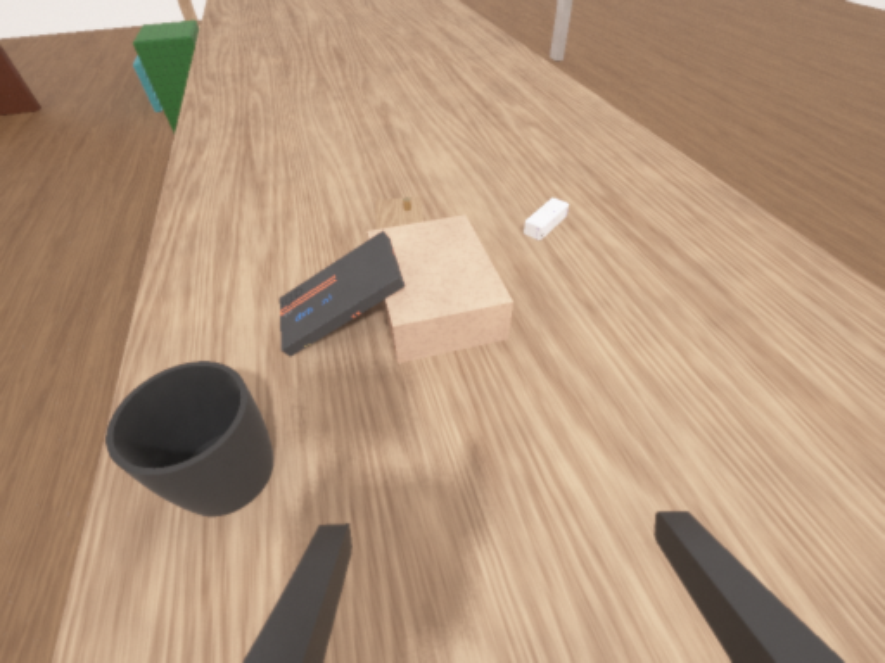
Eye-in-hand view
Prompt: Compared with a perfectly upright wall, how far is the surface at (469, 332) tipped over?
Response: Approx. 0 degrees.

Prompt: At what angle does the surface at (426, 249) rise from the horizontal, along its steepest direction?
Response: Approx. 0 degrees.

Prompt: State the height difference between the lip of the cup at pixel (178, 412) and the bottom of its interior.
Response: Approx. 6cm.

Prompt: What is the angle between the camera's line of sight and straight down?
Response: Approx. 43 degrees.

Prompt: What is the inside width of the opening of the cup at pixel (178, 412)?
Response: Approx. 6cm.

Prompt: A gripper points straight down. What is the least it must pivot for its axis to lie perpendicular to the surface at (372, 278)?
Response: Approx. 27 degrees.

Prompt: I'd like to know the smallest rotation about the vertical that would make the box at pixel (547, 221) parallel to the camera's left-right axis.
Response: Approx. 51 degrees.

